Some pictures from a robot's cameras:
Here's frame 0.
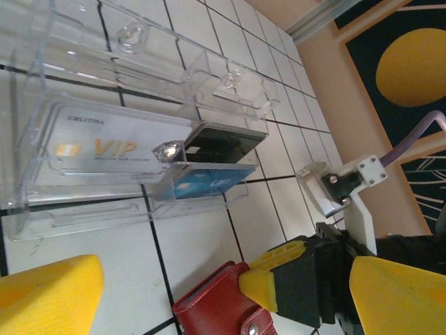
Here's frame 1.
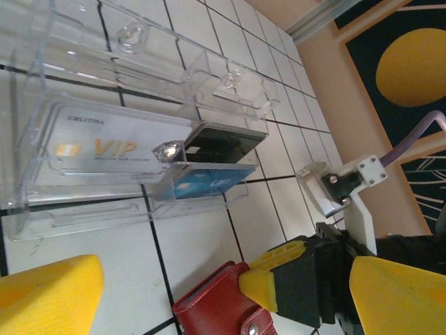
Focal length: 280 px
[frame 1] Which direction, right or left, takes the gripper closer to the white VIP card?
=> left
